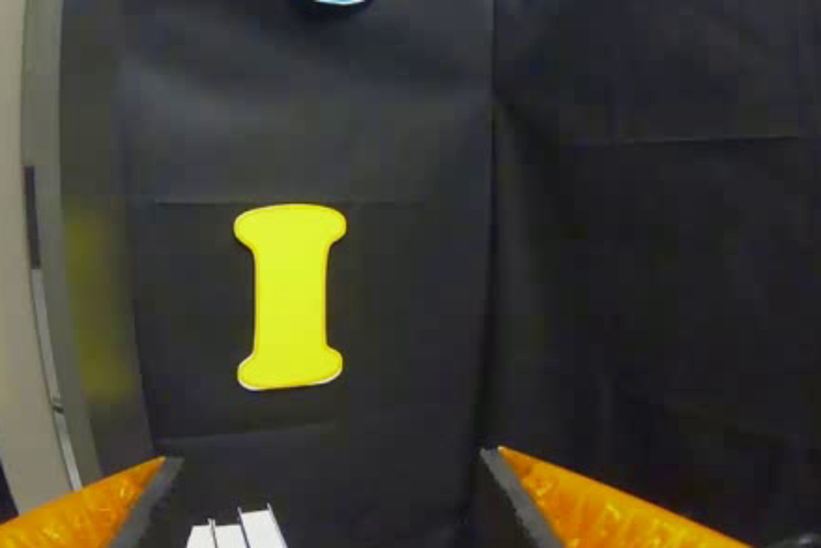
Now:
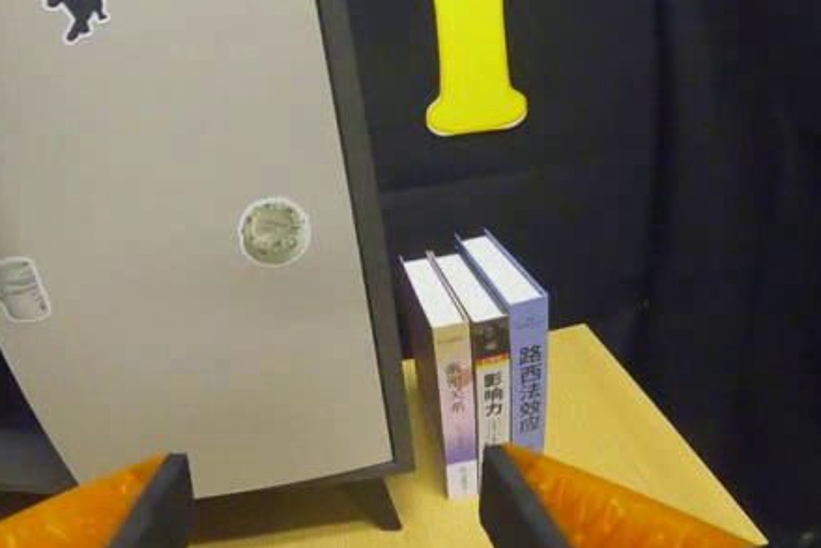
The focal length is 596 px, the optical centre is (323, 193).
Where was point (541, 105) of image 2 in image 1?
[357, 361]
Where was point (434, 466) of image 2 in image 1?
out of view
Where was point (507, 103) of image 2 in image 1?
[322, 360]
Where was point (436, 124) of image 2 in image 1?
[247, 379]
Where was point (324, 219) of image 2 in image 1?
hidden
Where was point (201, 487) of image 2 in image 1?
out of view
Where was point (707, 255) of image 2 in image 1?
hidden
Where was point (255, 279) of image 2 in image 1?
out of view
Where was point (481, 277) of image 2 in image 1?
out of view
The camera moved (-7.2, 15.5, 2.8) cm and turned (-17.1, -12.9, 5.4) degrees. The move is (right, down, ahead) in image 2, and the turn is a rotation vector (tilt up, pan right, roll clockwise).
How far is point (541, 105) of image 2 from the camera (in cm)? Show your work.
In image 1: (357, 361)
Lens distortion: too large to triangulate
Estimated depth ≈ 85.7 cm
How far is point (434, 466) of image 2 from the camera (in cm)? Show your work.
In image 1: out of view, so can't triangulate
Estimated depth ≈ 55.7 cm
